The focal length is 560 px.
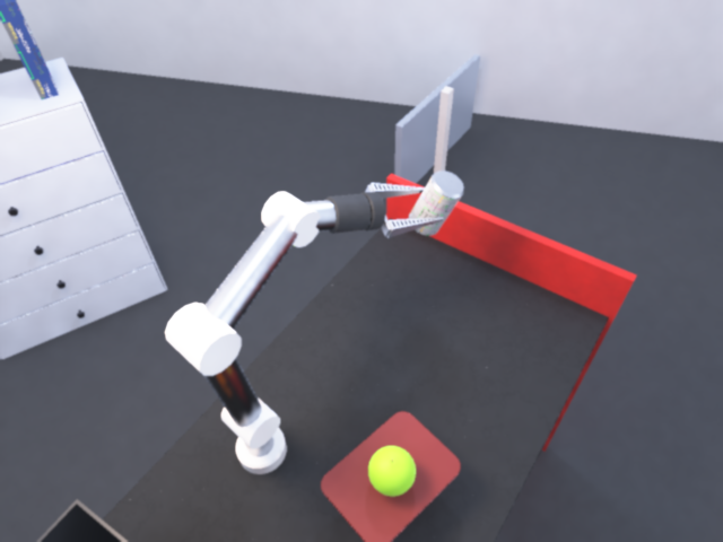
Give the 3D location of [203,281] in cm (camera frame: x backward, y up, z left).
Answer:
(-226.7, -4.3, 63.6)

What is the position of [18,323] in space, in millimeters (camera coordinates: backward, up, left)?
(-1968, -184, 1201)

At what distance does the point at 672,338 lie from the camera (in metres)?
2.032

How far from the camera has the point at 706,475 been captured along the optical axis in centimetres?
170.0

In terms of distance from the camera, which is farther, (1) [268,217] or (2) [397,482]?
(1) [268,217]

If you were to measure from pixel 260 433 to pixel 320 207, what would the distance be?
15.34 inches

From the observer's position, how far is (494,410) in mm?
1105

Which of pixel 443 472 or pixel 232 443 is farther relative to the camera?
pixel 232 443

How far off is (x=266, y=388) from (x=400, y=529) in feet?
1.326

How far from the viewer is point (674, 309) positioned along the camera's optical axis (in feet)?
6.940

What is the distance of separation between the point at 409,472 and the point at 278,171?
6.782ft

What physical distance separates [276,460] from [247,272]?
39.6 centimetres

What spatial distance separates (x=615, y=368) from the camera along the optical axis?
76.94 inches

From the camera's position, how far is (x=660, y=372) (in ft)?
6.368

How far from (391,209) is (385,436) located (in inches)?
25.49

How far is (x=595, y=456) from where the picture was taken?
1.748 m

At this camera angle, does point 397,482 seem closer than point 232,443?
Yes

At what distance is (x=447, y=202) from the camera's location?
3.370 feet

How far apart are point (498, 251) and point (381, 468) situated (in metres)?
0.634

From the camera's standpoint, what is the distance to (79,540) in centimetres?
82.6

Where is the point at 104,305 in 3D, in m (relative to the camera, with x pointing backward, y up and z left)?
(-2.115, -0.130, 0.968)

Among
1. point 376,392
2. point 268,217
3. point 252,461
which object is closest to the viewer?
point 268,217

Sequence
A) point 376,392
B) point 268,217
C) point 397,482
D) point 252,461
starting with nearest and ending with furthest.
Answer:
1. point 397,482
2. point 268,217
3. point 252,461
4. point 376,392
